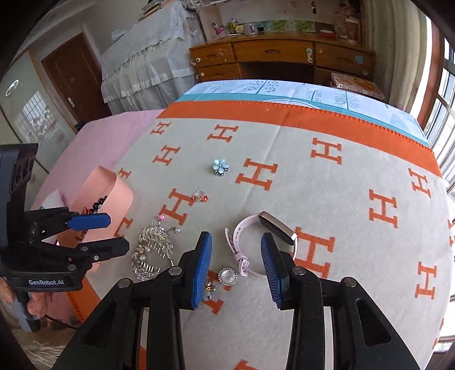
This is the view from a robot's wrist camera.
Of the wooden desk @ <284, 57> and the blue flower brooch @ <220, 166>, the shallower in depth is the blue flower brooch.
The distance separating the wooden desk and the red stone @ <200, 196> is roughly 1014 mm.
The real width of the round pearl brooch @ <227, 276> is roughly 20 mm.
